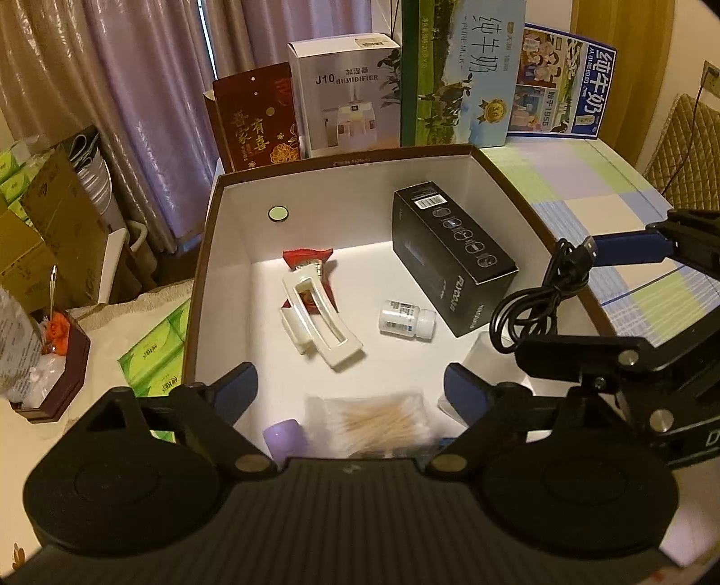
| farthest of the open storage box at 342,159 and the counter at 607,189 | the counter |
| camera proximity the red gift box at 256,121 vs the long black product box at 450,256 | the long black product box |
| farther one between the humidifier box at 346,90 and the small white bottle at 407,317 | the humidifier box |
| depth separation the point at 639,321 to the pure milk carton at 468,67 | 4.1 inches |
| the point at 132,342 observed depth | 24.5 inches |
